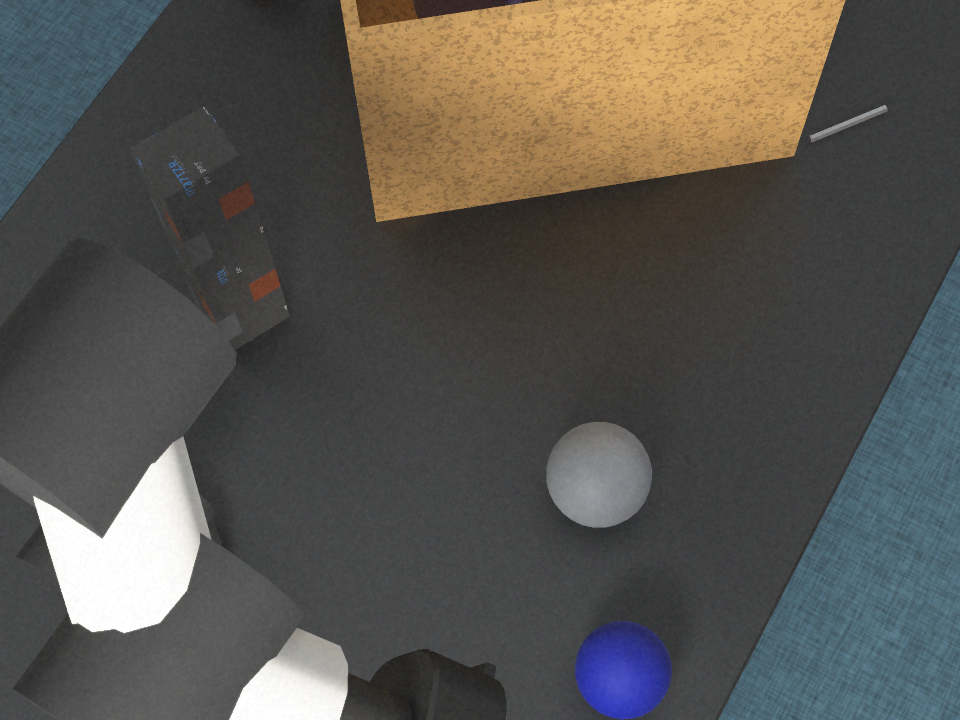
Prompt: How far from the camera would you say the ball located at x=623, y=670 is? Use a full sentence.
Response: Seen from the camera, the ball located at x=623, y=670 lies at a depth of 93.0 cm.

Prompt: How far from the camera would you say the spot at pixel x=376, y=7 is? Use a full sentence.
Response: Seen from the camera, the spot at pixel x=376, y=7 lies at a depth of 117.8 cm.

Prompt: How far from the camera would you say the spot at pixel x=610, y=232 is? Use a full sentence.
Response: Seen from the camera, the spot at pixel x=610, y=232 lies at a depth of 110.6 cm.

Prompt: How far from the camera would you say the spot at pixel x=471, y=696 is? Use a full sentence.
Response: Seen from the camera, the spot at pixel x=471, y=696 lies at a depth of 69.1 cm.

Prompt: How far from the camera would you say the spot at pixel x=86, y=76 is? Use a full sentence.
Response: Seen from the camera, the spot at pixel x=86, y=76 lies at a depth of 192.8 cm.

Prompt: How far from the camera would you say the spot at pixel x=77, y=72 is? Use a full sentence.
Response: Seen from the camera, the spot at pixel x=77, y=72 lies at a depth of 193.1 cm.

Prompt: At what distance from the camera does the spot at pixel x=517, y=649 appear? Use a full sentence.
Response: Relative to the camera, the spot at pixel x=517, y=649 sits at a depth of 99.4 cm.

